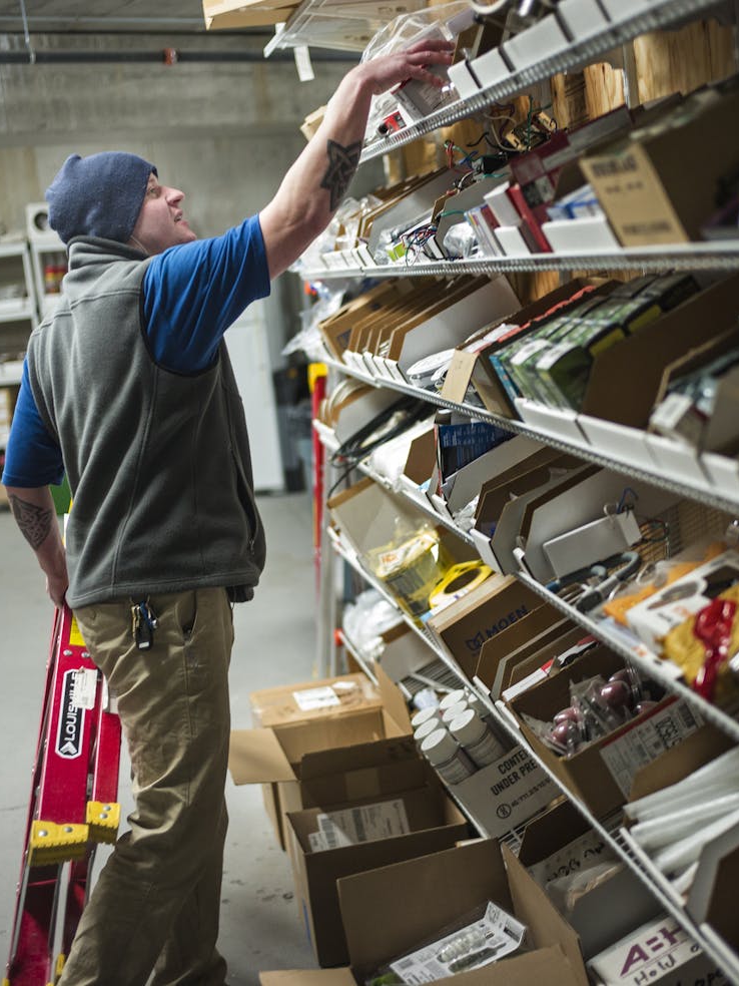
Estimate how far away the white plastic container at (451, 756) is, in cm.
279.7
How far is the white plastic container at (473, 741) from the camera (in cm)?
283.6
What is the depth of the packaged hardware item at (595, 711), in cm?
228.7
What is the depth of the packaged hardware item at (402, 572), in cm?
321.5
